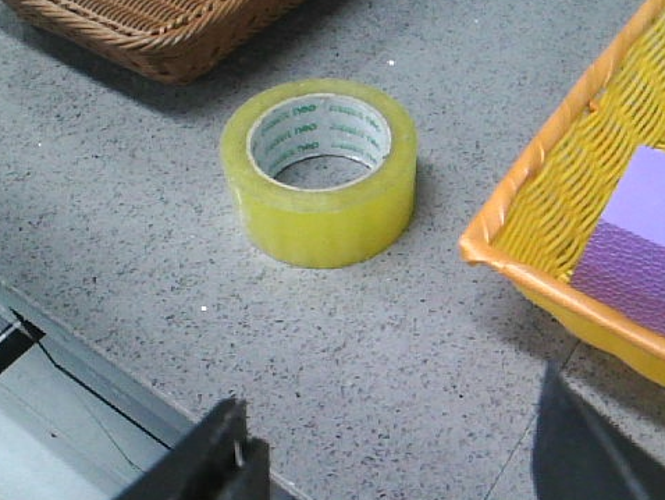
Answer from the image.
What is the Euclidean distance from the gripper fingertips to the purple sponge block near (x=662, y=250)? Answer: Estimated at 22.5 centimetres.
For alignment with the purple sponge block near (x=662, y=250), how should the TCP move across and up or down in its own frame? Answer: You'd move 11.9 centimetres to the right and 3.3 centimetres down.
